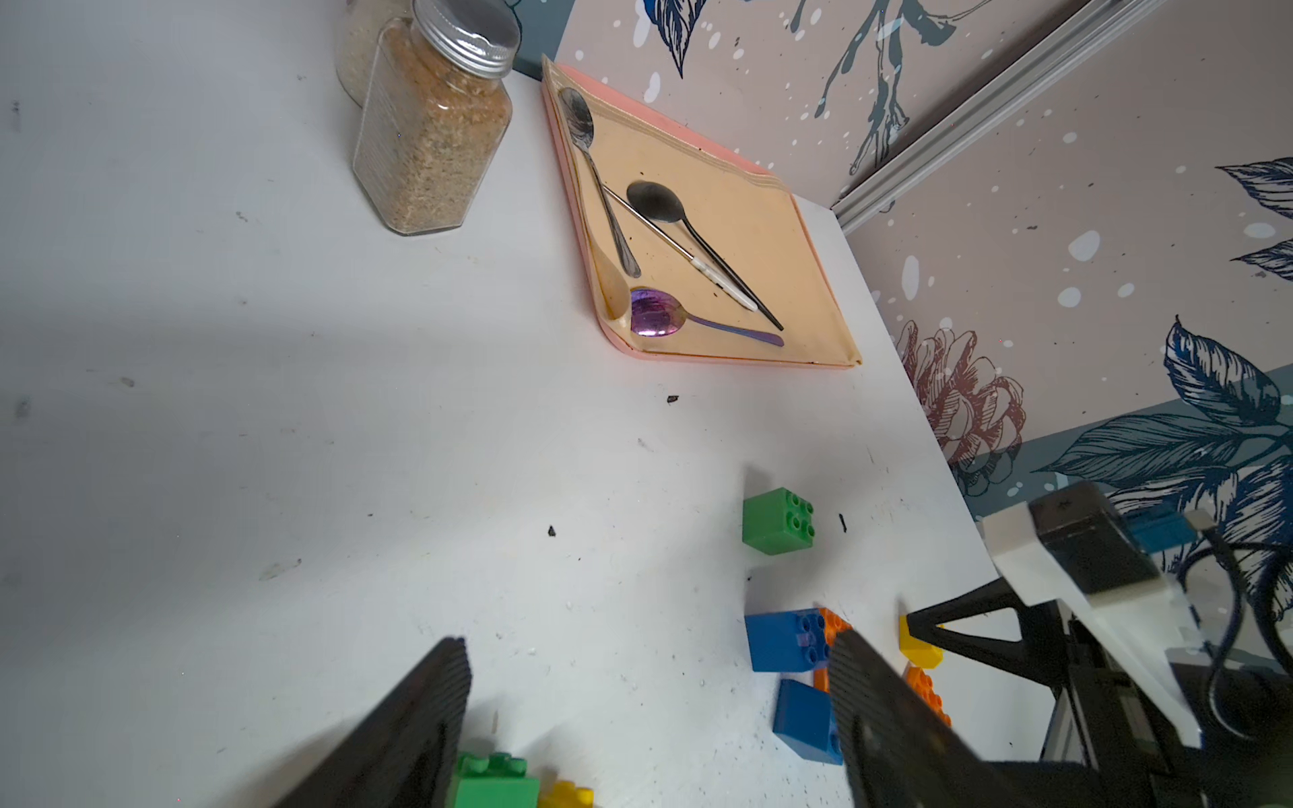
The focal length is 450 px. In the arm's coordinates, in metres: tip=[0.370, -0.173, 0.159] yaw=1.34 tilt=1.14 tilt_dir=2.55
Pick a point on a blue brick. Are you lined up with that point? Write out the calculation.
Blue brick: at (805, 728)
Spot straight below the gripper: (440, 673)
Error right in the image ≈ 0.219 m
Error up in the image ≈ -0.026 m
Image right, in the arm's axes = (cos(yaw), sin(yaw)) = (cos(1.34), sin(1.34)) = (0.229, 0.973)
Image up, in the arm's axes = (-sin(yaw), cos(yaw)) = (-0.973, 0.229)
Move = error right × image right + error up × image up = 0.219 × (0.229, 0.973) + (-0.026) × (-0.973, 0.229) = (0.075, 0.207) m
Goal = tip + move = (0.370, -0.173) + (0.075, 0.207) = (0.445, 0.034) m
Distance to move = √(0.075² + 0.207²) = 0.220 m
Lined up (within 0.02 m)? 0.220 ≥ 0.02, so no
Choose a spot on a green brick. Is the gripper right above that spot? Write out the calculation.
Green brick: at (778, 514)
Spot straight below the gripper: (440, 673)
Error right in the image ≈ 0.200 m
Error up in the image ≈ 0.092 m
Image right, in the arm's axes = (cos(yaw), sin(yaw)) = (cos(1.34), sin(1.34)) = (0.229, 0.973)
Image up, in the arm's axes = (-sin(yaw), cos(yaw)) = (-0.973, 0.229)
Move = error right × image right + error up × image up = 0.200 × (0.229, 0.973) + 0.092 × (-0.973, 0.229) = (-0.044, 0.216) m
Goal = tip + move = (0.370, -0.173) + (-0.044, 0.216) = (0.326, 0.043) m
Distance to move = √((-0.044)² + 0.216²) = 0.220 m
Lined up (within 0.02 m)? 0.220 ≥ 0.02, so no
